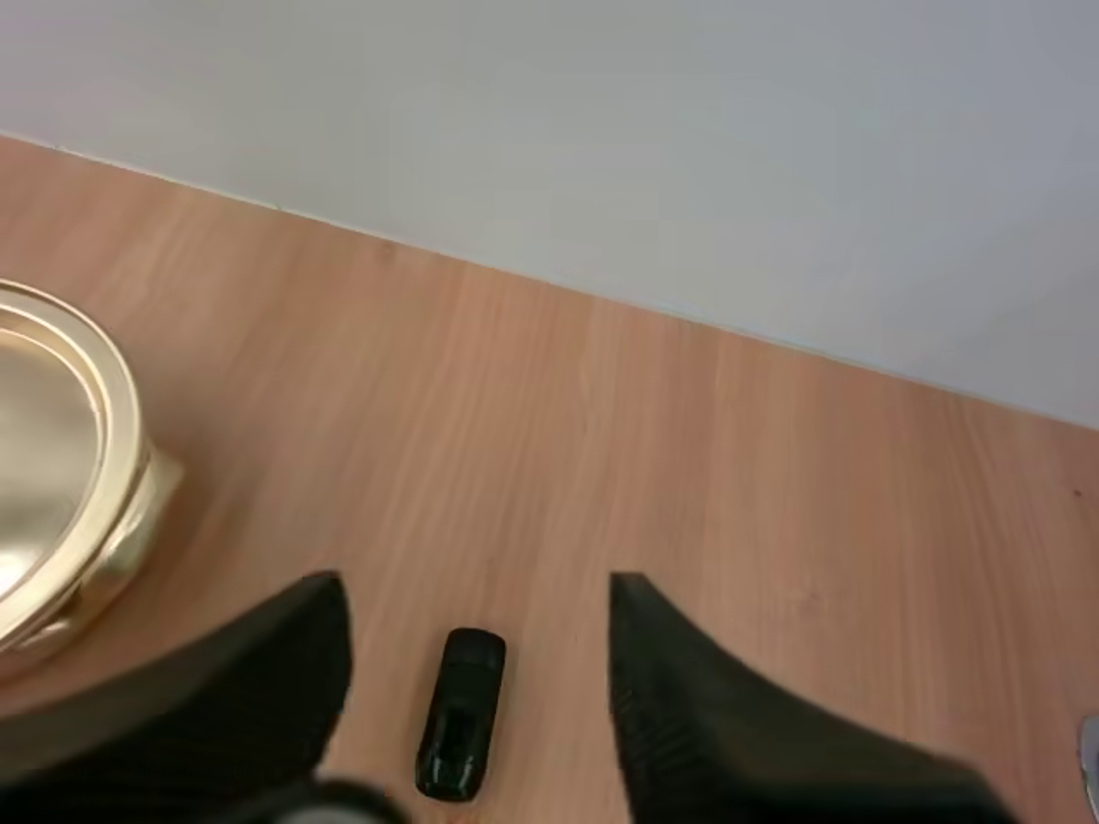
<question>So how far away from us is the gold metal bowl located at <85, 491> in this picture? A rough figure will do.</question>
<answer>24 centimeters</answer>
